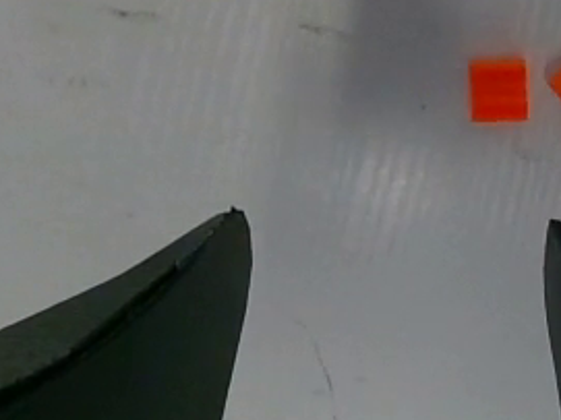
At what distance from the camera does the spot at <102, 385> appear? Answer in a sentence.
The spot at <102, 385> lies at roughly 90 mm from the camera.
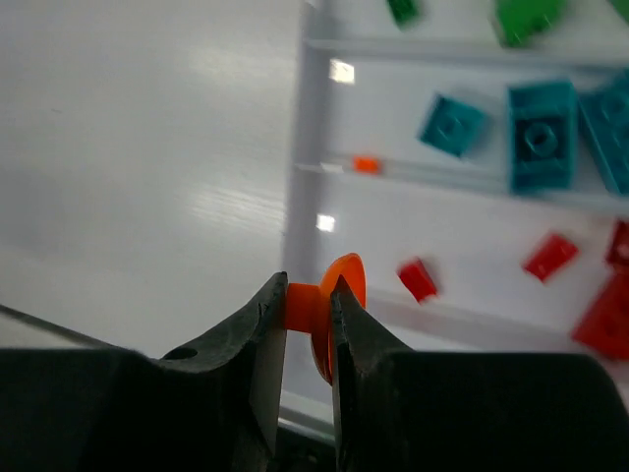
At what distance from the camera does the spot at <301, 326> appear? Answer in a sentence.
The spot at <301, 326> lies at roughly 131 mm from the camera.
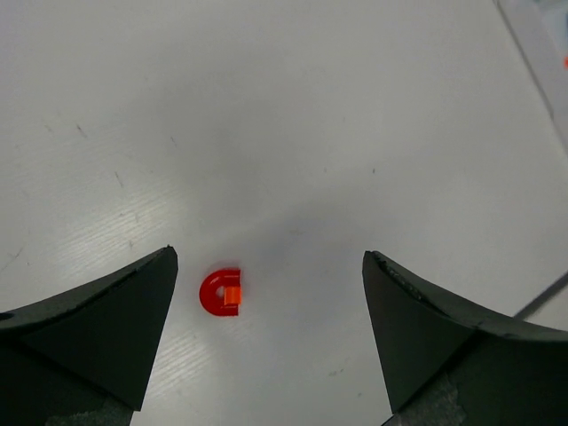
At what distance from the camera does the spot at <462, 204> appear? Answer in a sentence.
The spot at <462, 204> lies at roughly 425 mm from the camera.
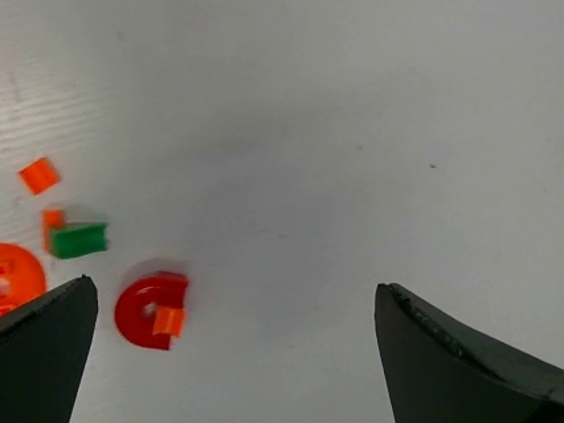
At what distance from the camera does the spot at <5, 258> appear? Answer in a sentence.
The spot at <5, 258> lies at roughly 283 mm from the camera.
